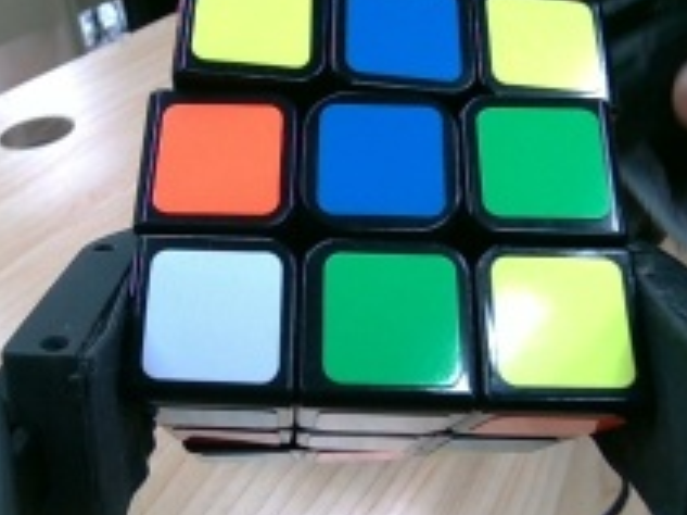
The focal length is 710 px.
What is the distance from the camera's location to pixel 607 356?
8.6 cm

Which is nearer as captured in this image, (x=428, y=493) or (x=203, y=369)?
(x=203, y=369)

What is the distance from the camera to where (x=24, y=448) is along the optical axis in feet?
0.226

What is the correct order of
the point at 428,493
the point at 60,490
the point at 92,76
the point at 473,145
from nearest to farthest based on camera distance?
1. the point at 60,490
2. the point at 473,145
3. the point at 428,493
4. the point at 92,76

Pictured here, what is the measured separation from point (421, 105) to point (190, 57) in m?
0.032

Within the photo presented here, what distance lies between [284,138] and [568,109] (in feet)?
0.127

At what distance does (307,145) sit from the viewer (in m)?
0.093

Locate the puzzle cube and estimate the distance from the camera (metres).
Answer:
(389, 184), 0.092 metres

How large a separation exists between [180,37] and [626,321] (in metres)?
0.068

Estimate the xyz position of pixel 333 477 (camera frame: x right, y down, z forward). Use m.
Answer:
(-0.003, 0.070, 0.224)

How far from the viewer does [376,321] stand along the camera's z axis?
0.276 feet

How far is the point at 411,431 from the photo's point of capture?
0.091m

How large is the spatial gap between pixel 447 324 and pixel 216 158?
0.118 feet

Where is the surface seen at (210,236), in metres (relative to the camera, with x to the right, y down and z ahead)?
(-0.017, -0.003, 0.087)

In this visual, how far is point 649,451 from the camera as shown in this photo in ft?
0.283

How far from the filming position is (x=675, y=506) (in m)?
0.080

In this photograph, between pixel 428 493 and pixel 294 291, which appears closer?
pixel 294 291

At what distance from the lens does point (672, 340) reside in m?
0.081
